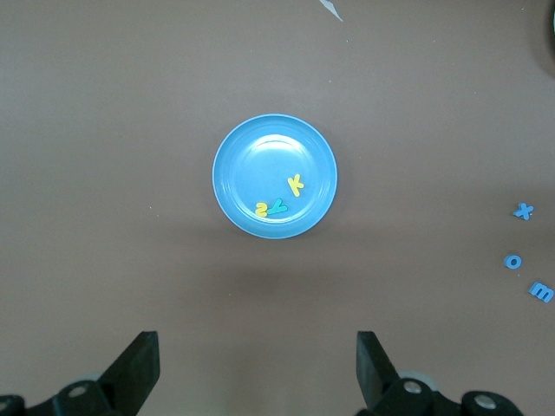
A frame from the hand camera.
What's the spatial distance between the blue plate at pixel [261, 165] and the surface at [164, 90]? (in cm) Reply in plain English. Measured point to point, the blue plate at pixel [261, 165] and the surface at [164, 90] are 19.6 cm apart.
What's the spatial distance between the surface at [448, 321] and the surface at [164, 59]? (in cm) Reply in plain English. Measured point to point, the surface at [448, 321] and the surface at [164, 59] are 65.6 cm apart.
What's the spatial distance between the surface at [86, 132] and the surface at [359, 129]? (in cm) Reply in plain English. Measured point to point, the surface at [86, 132] and the surface at [359, 129] are 44.6 cm apart.
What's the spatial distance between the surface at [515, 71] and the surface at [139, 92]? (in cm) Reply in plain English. Measured point to point, the surface at [515, 71] and the surface at [139, 92] are 60.1 cm apart.
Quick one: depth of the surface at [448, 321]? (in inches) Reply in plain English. Looking through the camera, the surface at [448, 321] is about 23.4 in away.
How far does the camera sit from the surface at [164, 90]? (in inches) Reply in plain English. The surface at [164, 90] appears at a camera distance of 21.1 in.
